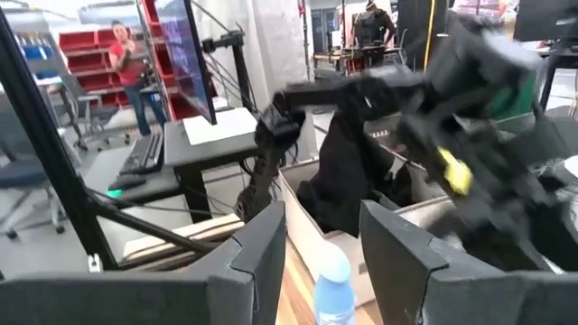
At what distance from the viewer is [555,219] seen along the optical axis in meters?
0.25

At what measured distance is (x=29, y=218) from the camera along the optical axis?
9.110 feet

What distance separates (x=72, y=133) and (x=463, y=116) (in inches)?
213.85

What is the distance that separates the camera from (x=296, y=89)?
458mm

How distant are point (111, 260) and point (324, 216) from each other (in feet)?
1.75

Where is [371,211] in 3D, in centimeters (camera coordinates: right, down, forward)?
(2.5, 1.5, 9.1)

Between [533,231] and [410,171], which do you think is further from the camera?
[410,171]

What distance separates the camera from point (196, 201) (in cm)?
111.2

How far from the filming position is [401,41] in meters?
5.33

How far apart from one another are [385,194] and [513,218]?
1.107 ft

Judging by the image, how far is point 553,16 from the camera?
2.32 metres

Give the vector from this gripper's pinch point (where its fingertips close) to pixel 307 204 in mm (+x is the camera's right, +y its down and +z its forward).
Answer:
(19, 62, 471)

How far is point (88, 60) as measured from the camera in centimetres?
515.4

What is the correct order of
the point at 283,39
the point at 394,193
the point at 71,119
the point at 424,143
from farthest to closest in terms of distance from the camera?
the point at 71,119 → the point at 283,39 → the point at 394,193 → the point at 424,143

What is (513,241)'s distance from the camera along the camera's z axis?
0.22 meters

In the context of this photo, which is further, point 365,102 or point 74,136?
point 74,136

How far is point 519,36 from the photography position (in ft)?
8.57

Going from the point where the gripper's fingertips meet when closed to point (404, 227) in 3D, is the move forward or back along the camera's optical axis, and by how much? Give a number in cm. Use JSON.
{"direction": "back", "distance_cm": 3.0}

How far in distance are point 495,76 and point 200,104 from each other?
3.271 feet

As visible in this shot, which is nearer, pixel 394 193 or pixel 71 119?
pixel 394 193

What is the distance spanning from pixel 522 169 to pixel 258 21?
2260 mm

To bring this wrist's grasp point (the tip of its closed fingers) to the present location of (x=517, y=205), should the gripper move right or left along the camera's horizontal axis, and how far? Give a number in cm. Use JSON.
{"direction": "right", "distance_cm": 17.9}

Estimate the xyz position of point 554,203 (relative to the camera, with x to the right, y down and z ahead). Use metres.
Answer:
(0.234, 0.035, 0.256)

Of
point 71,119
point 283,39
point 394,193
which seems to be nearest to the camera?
point 394,193

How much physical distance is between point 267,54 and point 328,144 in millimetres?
1996

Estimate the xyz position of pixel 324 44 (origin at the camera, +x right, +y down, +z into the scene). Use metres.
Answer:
(0.602, -2.249, 5.434)

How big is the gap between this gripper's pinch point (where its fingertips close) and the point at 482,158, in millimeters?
227
